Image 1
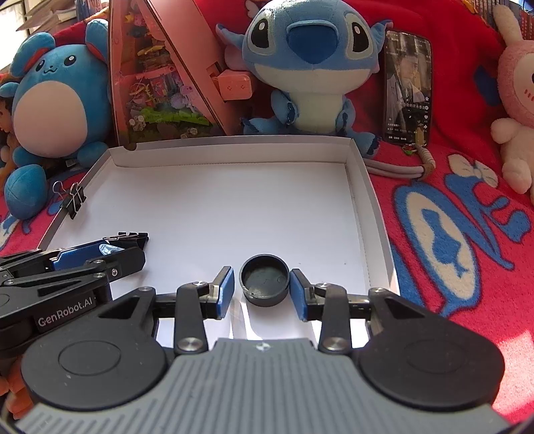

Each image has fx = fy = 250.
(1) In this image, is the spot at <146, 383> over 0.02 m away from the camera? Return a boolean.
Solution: True
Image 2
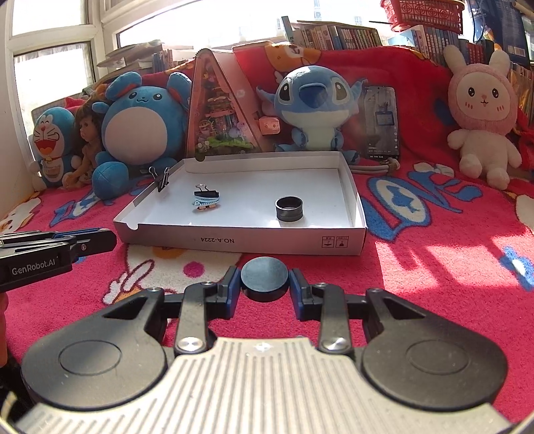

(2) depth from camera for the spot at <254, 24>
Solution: ~0.624 m
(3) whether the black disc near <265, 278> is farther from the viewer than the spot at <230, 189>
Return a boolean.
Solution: False
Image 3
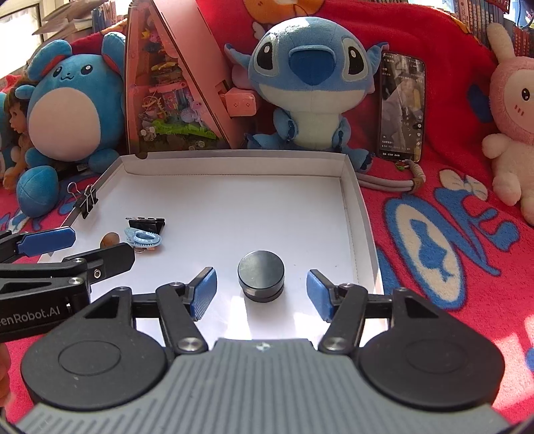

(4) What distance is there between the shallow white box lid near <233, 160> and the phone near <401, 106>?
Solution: ~0.252 m
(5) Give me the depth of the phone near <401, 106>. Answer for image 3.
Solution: ~0.296 m
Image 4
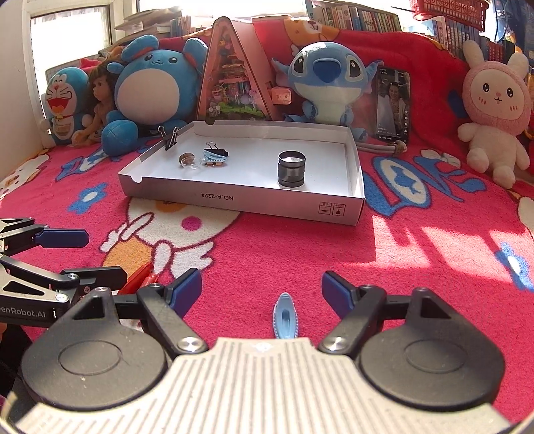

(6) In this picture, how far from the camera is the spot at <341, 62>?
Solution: ~0.350 m
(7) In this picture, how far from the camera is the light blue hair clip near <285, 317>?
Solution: ~0.164 m
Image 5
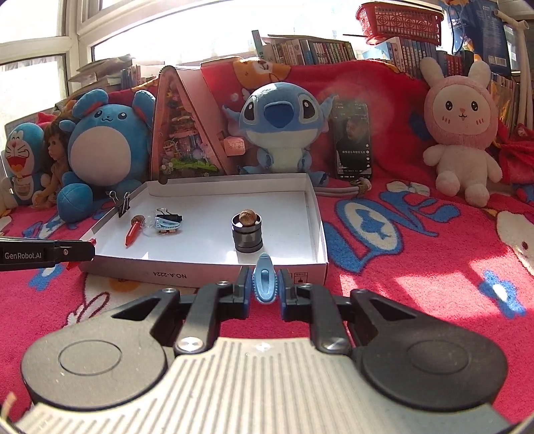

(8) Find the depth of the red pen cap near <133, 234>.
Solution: ~0.314 m
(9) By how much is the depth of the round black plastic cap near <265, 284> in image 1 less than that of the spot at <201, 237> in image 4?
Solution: 0.076 m
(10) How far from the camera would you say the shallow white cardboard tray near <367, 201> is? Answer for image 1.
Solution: ~0.195 m
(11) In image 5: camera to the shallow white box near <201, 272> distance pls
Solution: ~0.225 m
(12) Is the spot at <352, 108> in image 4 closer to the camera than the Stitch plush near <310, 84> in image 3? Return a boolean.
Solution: False
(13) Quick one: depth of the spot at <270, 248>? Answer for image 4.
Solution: ~0.228 m
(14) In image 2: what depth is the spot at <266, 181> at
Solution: ~0.408 m
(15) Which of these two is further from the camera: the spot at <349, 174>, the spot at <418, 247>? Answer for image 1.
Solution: The spot at <349, 174>
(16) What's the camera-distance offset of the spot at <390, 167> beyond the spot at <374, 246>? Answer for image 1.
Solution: ~0.071 m
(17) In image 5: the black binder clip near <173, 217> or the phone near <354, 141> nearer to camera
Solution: The black binder clip
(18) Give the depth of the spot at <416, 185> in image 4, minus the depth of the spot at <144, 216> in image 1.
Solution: 0.074 m
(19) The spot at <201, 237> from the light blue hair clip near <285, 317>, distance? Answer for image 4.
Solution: ~0.119 m
